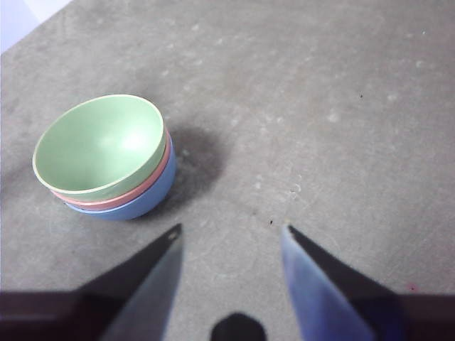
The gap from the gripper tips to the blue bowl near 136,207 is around 10 in.
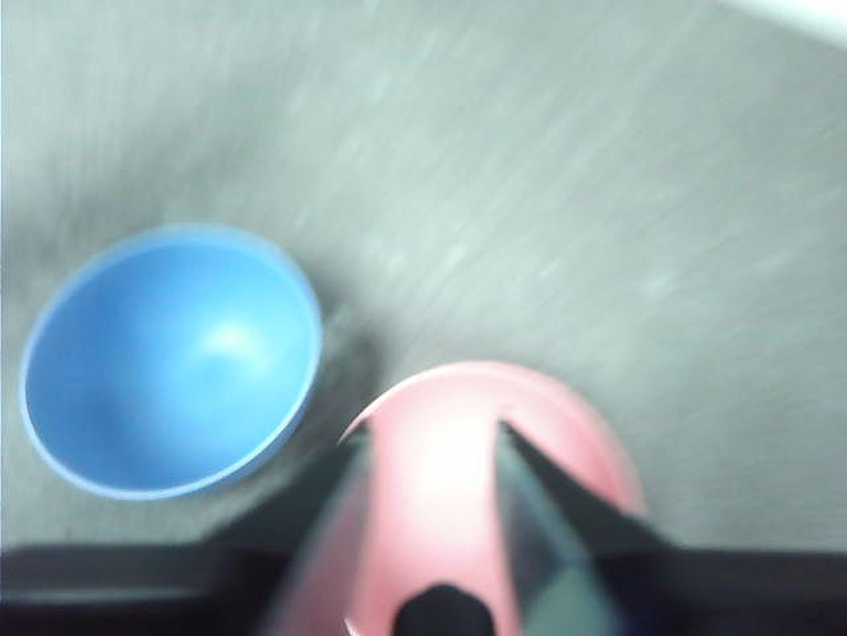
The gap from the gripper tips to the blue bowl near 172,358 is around 11 in.
